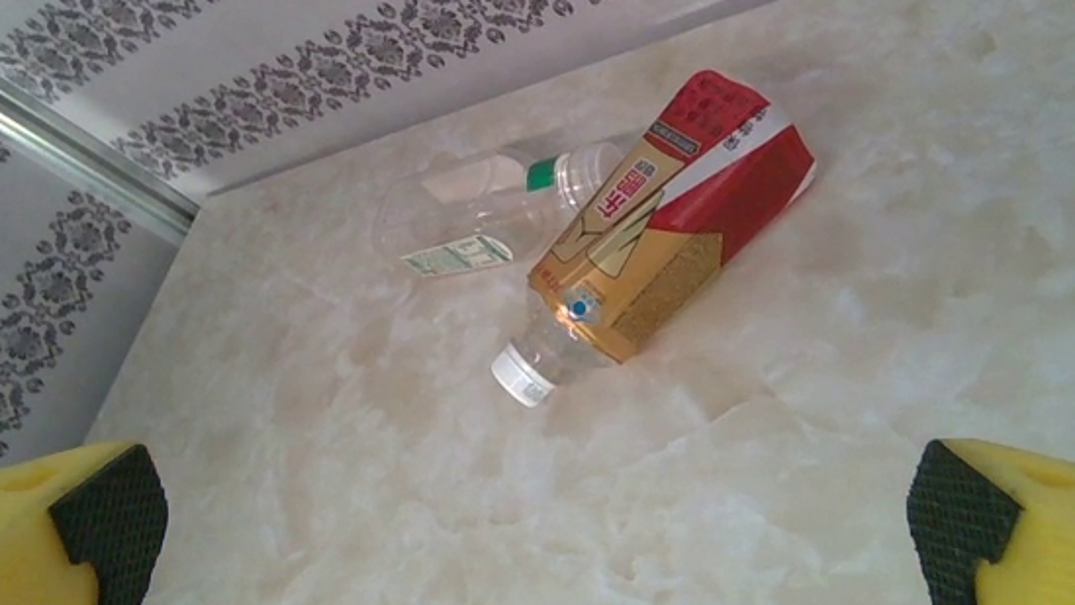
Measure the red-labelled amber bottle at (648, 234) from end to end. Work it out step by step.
Real size ~ 17.8 cm
Endpoints: (500, 382), (772, 111)
Size in pixels = sqrt((772 - 500)**2 + (382 - 111)**2) = 384 px
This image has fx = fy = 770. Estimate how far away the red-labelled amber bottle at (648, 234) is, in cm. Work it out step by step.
Depth = focal length * real size / size in pixels = 770 * 17.8 / 384 = 35.7 cm
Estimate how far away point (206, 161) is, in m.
0.778
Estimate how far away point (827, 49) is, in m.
0.426
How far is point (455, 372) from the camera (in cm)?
45.6
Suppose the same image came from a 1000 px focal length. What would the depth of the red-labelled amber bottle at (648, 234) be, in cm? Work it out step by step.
Depth = focal length * real size / size in pixels = 1000 * 17.8 / 384 = 46.4 cm
